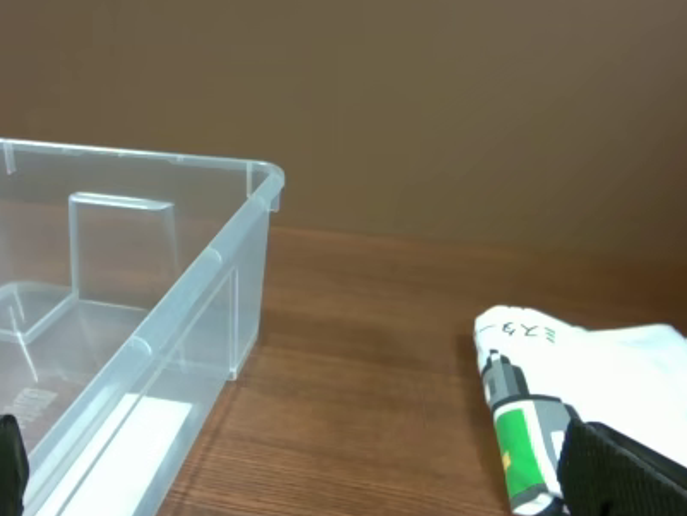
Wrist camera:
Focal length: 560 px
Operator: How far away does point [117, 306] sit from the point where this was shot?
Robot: Roughly 467 mm.
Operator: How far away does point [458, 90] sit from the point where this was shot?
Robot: Roughly 531 mm.
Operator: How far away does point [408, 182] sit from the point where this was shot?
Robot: Roughly 584 mm.
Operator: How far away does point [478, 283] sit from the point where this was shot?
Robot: Roughly 543 mm.
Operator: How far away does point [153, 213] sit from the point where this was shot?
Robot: Roughly 432 mm.
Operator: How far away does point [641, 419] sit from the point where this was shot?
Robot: Roughly 344 mm.
